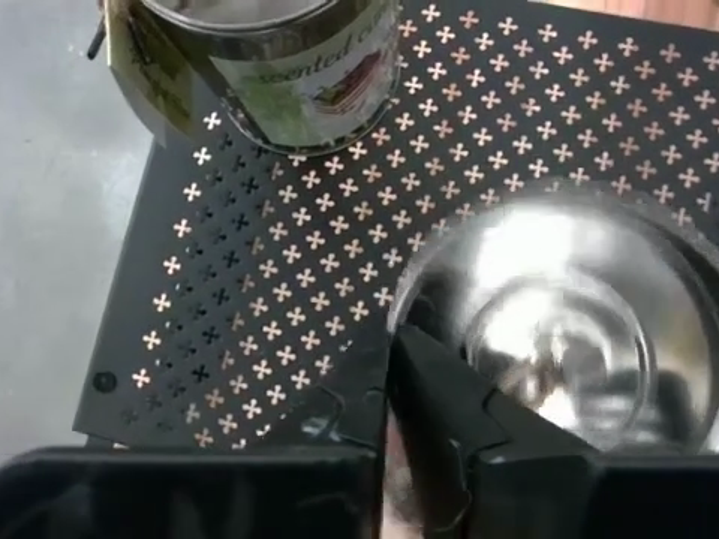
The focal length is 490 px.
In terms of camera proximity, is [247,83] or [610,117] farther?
[610,117]

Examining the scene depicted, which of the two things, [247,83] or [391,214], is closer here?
[247,83]

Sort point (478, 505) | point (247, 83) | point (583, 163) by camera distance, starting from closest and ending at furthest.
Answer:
point (478, 505) < point (247, 83) < point (583, 163)

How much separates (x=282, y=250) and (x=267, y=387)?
51mm

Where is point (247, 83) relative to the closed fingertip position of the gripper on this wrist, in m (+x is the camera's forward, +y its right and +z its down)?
(0.030, -0.040, -0.074)

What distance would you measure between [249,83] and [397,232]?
7.4 centimetres

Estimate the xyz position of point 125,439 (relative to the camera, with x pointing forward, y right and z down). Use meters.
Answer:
(0.180, -0.089, 0.064)

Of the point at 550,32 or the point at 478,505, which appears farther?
the point at 550,32

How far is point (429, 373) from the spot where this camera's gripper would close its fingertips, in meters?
0.028

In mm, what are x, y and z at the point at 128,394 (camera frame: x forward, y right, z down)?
(182, -88, 48)

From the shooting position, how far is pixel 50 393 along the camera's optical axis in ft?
0.933

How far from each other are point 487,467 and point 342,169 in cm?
14.6

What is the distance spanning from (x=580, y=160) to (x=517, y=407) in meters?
0.139

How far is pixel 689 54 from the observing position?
183 mm

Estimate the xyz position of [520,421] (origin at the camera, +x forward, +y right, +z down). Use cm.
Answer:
(6.5, 2.2, 2.0)

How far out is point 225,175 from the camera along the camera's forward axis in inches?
7.45

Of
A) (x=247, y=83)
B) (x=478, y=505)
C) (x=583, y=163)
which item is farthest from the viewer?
(x=583, y=163)

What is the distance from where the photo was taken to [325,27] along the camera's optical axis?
12.2cm

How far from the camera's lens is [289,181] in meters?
0.187

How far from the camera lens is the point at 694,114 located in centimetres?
18.0

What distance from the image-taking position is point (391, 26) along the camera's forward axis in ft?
0.502

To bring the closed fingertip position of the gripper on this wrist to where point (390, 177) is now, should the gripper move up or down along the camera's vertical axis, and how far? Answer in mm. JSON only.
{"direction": "up", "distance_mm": 55}

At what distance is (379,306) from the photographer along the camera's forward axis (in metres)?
0.178

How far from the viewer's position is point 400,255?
18.0 cm

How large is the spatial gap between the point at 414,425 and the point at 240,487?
0.054 m

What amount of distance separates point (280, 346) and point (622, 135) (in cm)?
14.8

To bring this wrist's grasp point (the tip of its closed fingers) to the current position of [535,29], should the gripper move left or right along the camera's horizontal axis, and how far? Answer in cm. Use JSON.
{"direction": "right", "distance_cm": 6.0}
